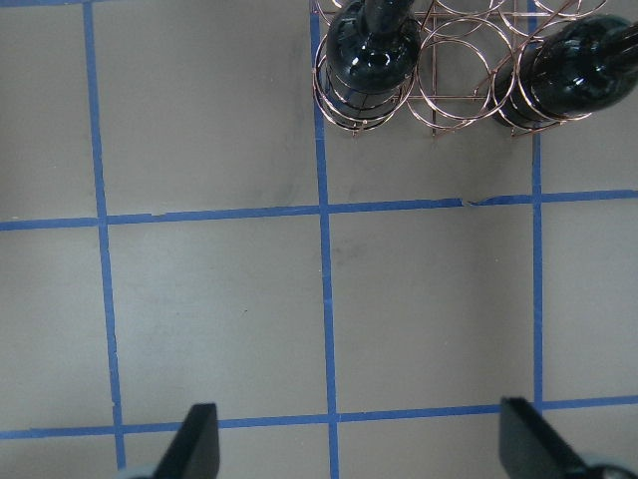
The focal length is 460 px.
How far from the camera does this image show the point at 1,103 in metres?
0.496

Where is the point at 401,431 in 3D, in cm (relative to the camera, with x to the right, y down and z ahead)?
(8.8, 22.5, 53.2)

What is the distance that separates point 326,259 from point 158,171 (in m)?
0.209

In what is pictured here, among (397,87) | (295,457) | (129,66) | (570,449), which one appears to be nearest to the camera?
(570,449)

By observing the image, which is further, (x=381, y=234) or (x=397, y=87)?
(x=381, y=234)

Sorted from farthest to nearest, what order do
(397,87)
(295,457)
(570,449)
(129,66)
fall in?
(295,457)
(129,66)
(397,87)
(570,449)

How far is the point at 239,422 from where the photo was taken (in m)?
0.528

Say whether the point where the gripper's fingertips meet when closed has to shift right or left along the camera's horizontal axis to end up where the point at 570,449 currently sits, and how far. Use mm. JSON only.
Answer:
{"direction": "right", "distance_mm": 51}

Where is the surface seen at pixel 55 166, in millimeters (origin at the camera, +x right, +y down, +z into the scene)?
(-295, -77, 503)

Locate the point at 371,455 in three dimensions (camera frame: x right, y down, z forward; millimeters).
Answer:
(54, 254, 534)

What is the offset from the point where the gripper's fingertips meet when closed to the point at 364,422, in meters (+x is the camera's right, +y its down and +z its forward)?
(0.034, 0.154, 0.371)

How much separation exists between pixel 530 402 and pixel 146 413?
0.443 meters

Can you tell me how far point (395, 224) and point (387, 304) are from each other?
0.301 feet

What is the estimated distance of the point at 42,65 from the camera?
1.622ft

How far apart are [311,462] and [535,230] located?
0.369 m

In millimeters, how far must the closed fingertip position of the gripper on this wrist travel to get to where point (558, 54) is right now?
327

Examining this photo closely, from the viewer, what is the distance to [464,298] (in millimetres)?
522

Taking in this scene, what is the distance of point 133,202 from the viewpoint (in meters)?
0.507

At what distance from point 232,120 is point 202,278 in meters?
0.178

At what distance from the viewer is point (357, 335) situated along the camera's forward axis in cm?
52.3

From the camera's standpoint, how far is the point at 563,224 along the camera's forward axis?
51.8 cm

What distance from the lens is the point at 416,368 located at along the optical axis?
52.7 cm

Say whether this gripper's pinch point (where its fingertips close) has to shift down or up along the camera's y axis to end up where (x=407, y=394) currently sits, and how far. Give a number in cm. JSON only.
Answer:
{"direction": "down", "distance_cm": 12.2}

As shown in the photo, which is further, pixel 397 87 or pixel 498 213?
pixel 498 213

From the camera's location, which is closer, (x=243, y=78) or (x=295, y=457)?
(x=243, y=78)

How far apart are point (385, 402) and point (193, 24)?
0.470 meters

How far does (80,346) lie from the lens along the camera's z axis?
0.518 metres
